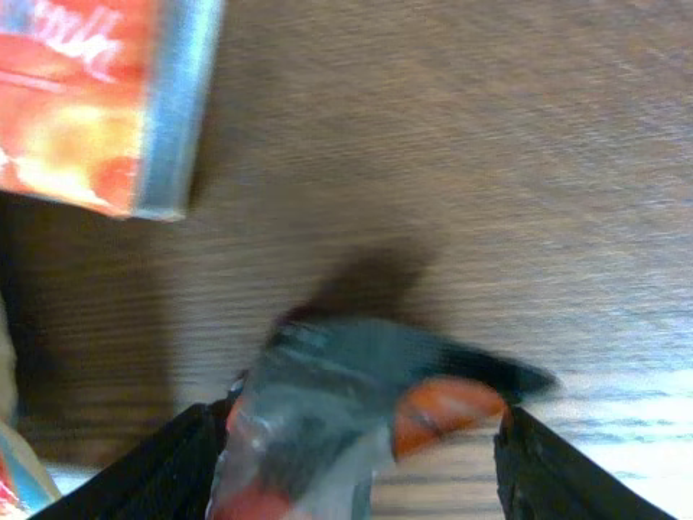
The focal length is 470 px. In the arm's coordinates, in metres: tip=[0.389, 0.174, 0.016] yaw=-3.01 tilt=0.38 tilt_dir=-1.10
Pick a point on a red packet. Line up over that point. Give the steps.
Red packet: pixel (67, 78)
Spot straight below the gripper: (362, 400)
Gap right in the image ≈ -0.058 m
Gap up in the image ≈ 0.070 m
Image right, in the arm's axes = (cos(yaw), sin(yaw)) = (cos(-3.01), sin(-3.01)) = (-0.991, -0.131)
Image up, in the arm's axes = (-sin(yaw), cos(yaw)) = (0.131, -0.991)
Move = gap right × image right + gap up × image up = -0.058 × (-0.991, -0.131) + 0.070 × (0.131, -0.991) = (0.067, -0.062) m
New position = tip + move = (0.389, 0.174) + (0.067, -0.062) = (0.456, 0.112) m
Length of the move = √(0.067² + (-0.062)²) = 0.091 m
Lined up before moving (within 0.02 m)? 0.091 ≥ 0.02, so no
